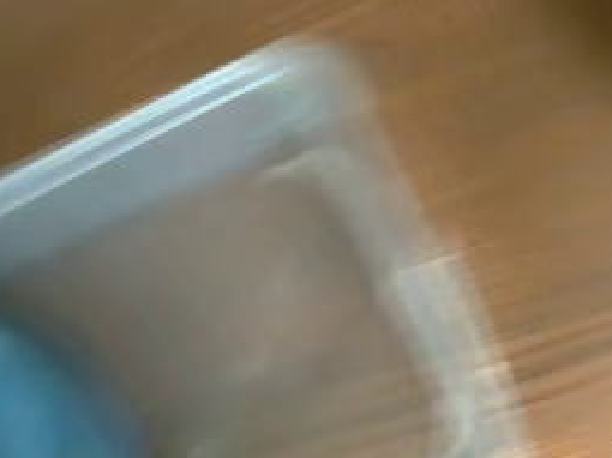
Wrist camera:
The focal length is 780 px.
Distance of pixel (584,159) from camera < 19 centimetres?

Nope

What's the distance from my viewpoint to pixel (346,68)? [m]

Approximately 0.328 metres

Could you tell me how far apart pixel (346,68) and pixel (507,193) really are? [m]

Approximately 0.085 metres

